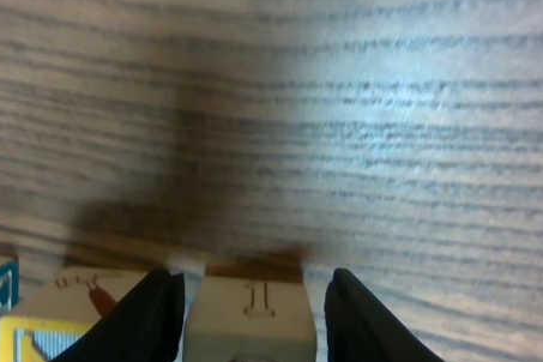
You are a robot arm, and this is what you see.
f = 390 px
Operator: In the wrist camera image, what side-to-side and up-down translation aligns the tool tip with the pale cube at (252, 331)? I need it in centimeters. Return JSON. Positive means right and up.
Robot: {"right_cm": 0.4, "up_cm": -0.1}
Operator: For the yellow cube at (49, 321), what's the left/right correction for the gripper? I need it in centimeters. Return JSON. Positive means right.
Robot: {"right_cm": -4.3}
